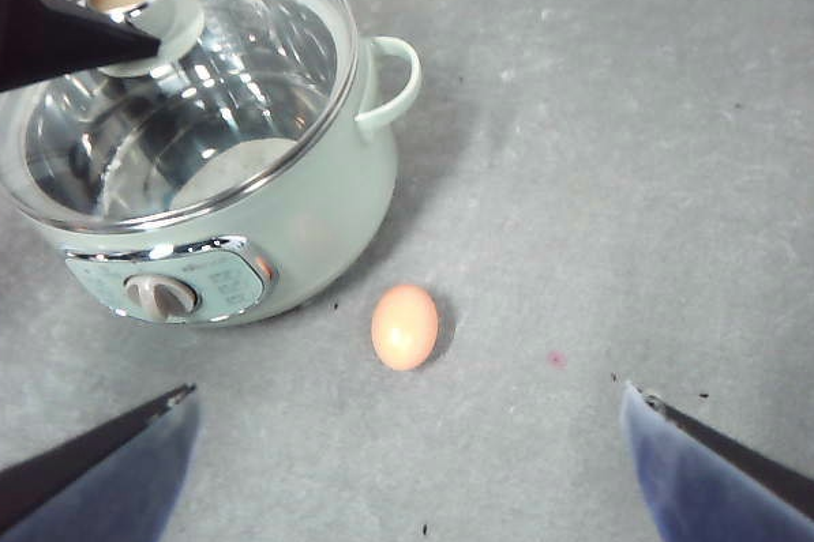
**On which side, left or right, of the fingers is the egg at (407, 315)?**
left

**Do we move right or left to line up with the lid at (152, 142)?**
left

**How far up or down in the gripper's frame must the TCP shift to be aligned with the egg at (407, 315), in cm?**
down by 9cm

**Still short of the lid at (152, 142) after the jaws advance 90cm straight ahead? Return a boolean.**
false

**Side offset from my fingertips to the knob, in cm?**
left by 15cm

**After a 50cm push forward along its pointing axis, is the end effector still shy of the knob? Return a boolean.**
false

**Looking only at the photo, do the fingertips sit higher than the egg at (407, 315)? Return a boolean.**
false

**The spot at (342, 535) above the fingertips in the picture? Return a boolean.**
false

